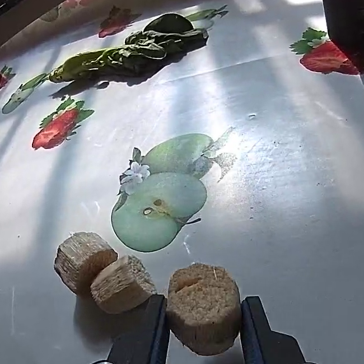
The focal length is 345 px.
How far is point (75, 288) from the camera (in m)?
0.156
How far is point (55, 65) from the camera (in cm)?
45.7
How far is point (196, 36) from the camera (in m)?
0.317
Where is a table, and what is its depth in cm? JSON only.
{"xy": [318, 193], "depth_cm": 16.9}
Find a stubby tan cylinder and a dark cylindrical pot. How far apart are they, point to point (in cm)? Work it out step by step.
Stubby tan cylinder: at (204, 315), depth ~ 10.5 cm
Dark cylindrical pot: at (355, 6), depth ~ 20.8 cm
Difference across the image ~ 22.4 cm
Depth difference = 20.8 - 10.5 = 10.3 cm
Straight-line distance = sqrt(difference across the image**2 + depth difference**2) = sqrt(22.4**2 + 10.3**2) = 24.7 cm
